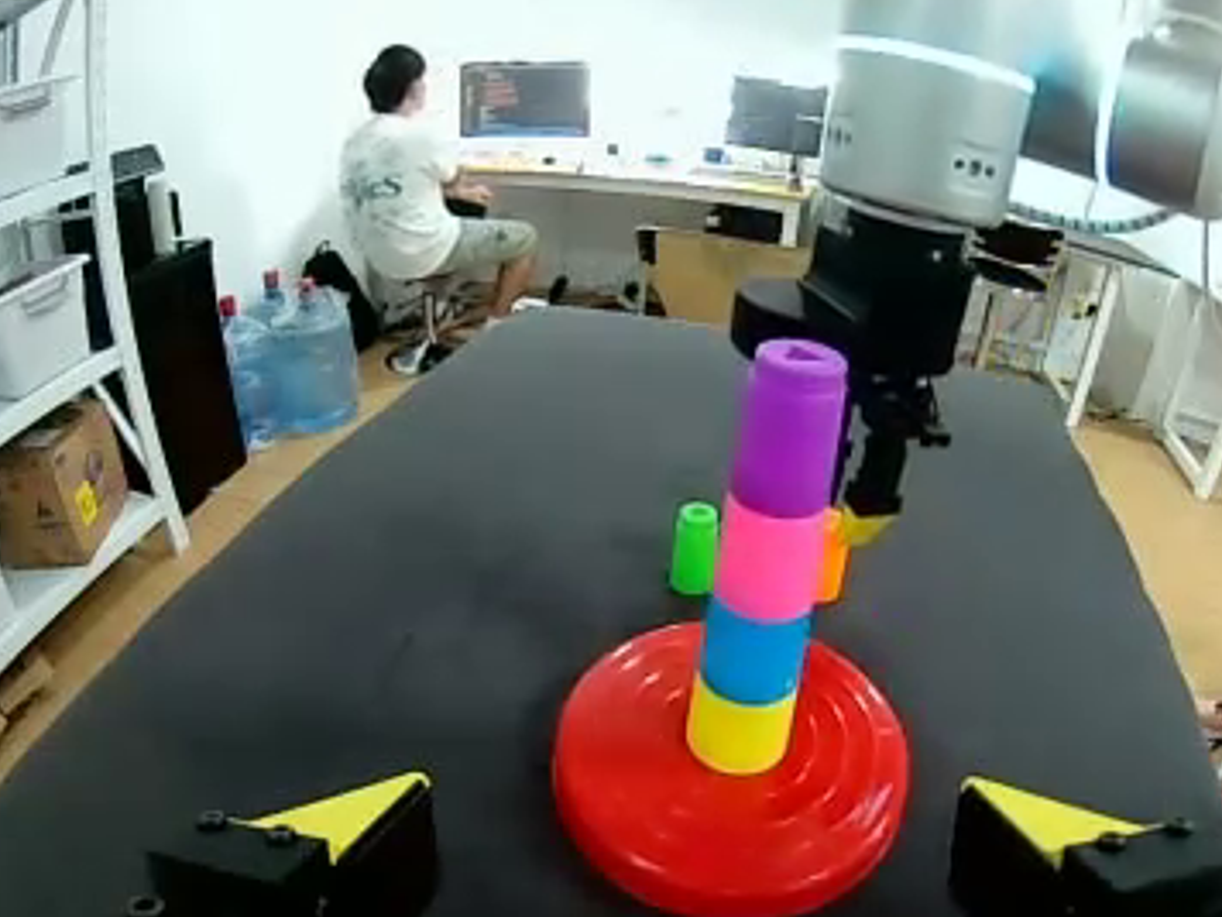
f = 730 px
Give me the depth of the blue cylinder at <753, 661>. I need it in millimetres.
Somewhere near 278 mm.
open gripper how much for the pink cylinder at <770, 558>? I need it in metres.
About 0.038 m.
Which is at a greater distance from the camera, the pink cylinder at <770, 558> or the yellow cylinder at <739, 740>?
The farther one is the yellow cylinder.
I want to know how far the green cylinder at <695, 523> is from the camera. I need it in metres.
The green cylinder at <695, 523> sits about 0.429 m away.
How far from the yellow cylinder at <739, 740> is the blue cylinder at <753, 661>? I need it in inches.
About 1.8 in, straight-line.
